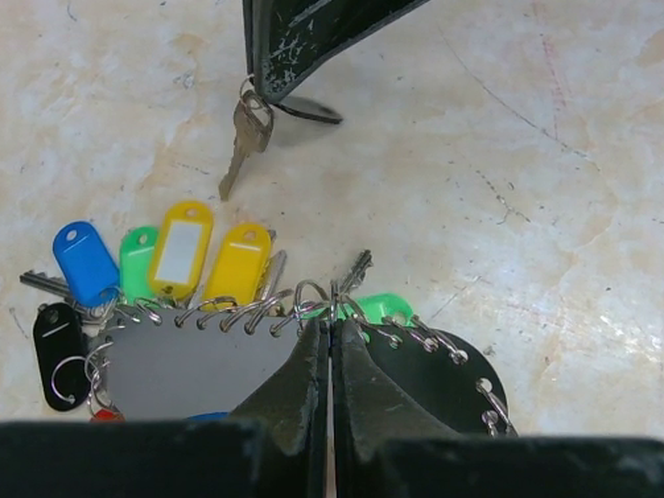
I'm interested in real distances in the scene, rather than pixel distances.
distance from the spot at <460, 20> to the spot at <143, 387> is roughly 22.9 cm
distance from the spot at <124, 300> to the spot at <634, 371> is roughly 20.7 cm
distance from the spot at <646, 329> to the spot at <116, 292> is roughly 21.7 cm
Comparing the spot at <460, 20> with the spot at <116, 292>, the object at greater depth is the spot at <460, 20>.
